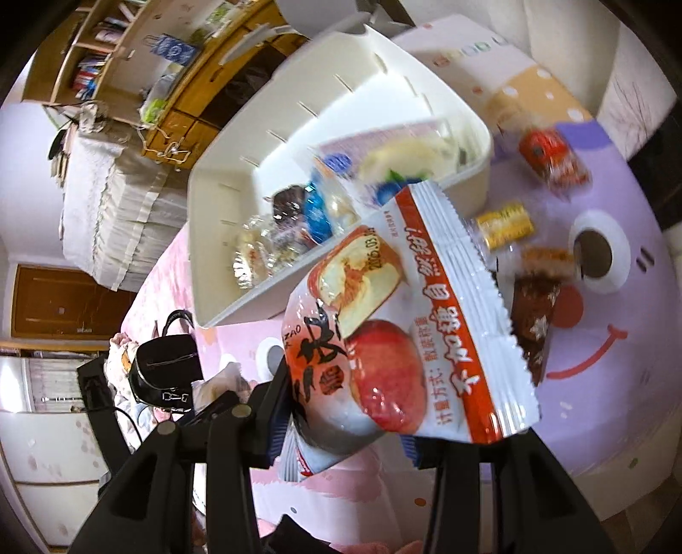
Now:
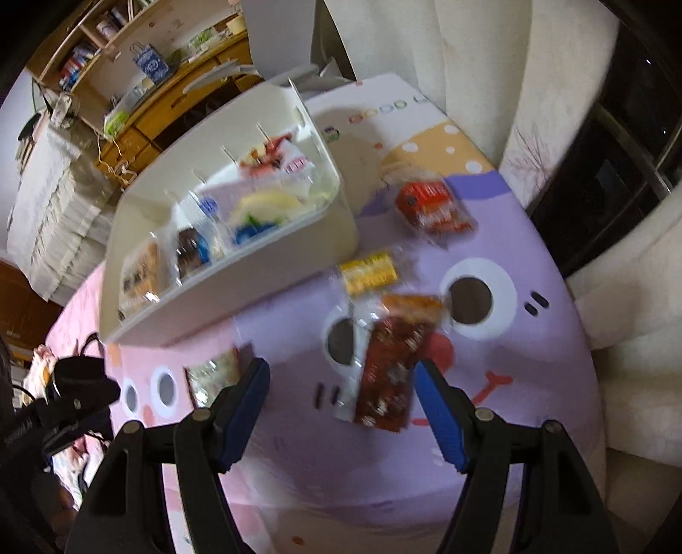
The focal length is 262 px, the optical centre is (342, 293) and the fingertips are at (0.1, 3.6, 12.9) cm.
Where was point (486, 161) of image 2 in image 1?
[584, 109]
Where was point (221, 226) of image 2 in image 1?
[359, 183]
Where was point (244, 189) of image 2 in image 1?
[369, 142]
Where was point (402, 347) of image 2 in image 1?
[545, 302]
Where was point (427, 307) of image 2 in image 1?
[563, 261]
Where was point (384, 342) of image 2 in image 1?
[527, 297]
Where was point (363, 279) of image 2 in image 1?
[503, 232]
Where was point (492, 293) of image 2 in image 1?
[611, 247]
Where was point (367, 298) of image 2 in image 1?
[506, 252]
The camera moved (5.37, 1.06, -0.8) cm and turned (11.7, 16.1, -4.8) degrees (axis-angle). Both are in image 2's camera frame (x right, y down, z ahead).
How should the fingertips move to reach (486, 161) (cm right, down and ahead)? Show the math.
In image 1: (584, 109)
Lens distortion: too large to triangulate
Depth ≈ 21.8 cm
Right of the camera ≈ 15.2 cm
Down from the camera ≈ -13.9 cm
Offset = (right, down, depth) − fingertips = (15.2, -13.9, 21.8) − (0.1, 3.6, 12.9) = (15.1, -17.5, 8.9) cm
Between the fingers? no
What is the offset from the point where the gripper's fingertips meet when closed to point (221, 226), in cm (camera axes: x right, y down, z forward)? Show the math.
In image 1: (359, 183)
Lens distortion: too large to triangulate
Depth ≈ 16.0 cm
Right of the camera ≈ -8.2 cm
Down from the camera ≈ -4.6 cm
Offset = (right, down, depth) − fingertips = (-8.2, -4.6, 16.0) − (0.1, 3.6, 12.9) = (-8.3, -8.2, 3.1) cm
Between the fingers? no
